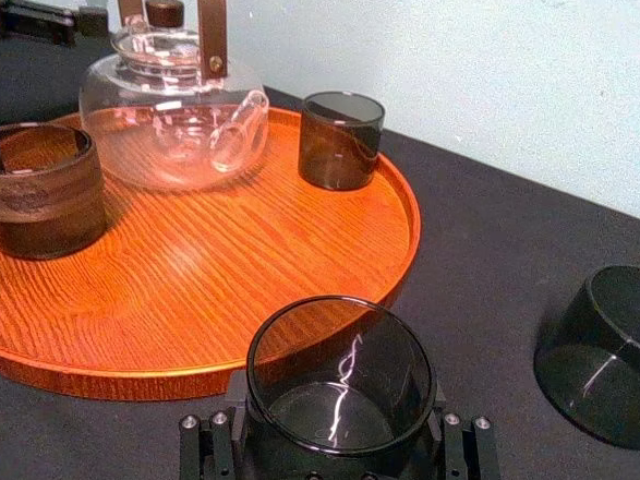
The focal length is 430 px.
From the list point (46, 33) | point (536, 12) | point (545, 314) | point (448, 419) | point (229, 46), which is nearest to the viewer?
point (448, 419)

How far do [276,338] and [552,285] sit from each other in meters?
0.21

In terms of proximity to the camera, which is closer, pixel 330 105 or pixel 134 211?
pixel 134 211

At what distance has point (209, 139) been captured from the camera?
0.985 feet

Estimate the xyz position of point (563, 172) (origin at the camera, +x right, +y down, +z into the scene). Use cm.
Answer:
(22.7, -6.3, 40.3)

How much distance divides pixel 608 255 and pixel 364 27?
322mm

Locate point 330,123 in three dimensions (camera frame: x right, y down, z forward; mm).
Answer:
(8, -86, 323)

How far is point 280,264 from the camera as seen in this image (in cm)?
27.4

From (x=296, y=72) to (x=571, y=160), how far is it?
0.33m

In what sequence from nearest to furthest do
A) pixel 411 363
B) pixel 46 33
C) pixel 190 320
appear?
pixel 411 363
pixel 190 320
pixel 46 33

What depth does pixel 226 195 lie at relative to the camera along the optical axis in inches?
13.12

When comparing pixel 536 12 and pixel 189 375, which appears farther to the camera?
pixel 536 12

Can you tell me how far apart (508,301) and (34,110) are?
0.48 meters

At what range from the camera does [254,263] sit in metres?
0.27

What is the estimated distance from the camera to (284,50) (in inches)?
21.02

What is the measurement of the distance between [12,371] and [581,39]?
44.7cm

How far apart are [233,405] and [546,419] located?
0.15 meters

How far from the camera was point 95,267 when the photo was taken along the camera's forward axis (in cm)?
25.5

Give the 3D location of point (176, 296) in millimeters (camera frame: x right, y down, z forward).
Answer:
(-82, 32, 243)

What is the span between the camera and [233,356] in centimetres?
21.3

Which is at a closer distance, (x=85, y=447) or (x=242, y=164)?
(x=85, y=447)

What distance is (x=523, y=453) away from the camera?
0.618 feet

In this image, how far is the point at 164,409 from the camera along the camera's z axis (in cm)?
19.0
